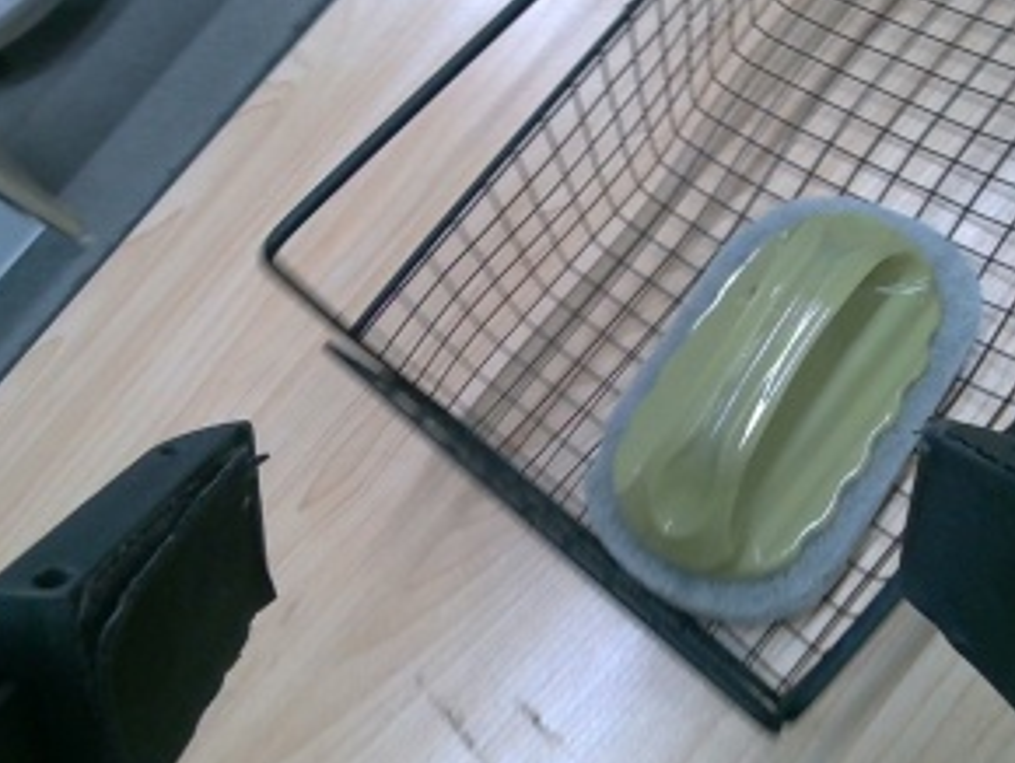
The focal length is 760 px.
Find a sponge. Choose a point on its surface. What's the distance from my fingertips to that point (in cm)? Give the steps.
Where the fingertips would meet: at (565, 463), depth ≈ 11.4 cm
Sponge: at (775, 407), depth ≈ 19.8 cm
Ahead = object depth - fingertip depth = 19.8 - 11.4 = 8.4 cm
Right of the fingertips ≈ 6.2 cm
Down from the fingertips ≈ -0.9 cm
Total distance = sqrt(ahead^2 + right^2 + down^2) = sqrt(8.4^2 + 6.2^2 + (-0.9)^2) = 10.5 cm
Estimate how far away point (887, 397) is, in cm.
20.8
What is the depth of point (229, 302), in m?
0.334
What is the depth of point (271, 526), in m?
0.291
